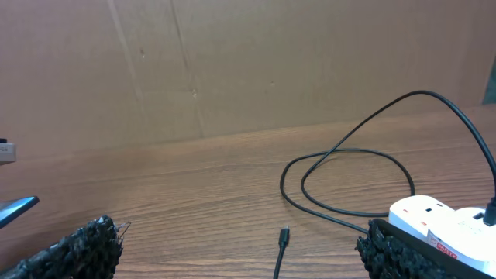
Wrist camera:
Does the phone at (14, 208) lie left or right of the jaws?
I'd say left.
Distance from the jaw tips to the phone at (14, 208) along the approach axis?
Approximately 16.3 cm.
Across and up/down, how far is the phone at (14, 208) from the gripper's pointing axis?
It's 27.8 cm left and 12.9 cm down.
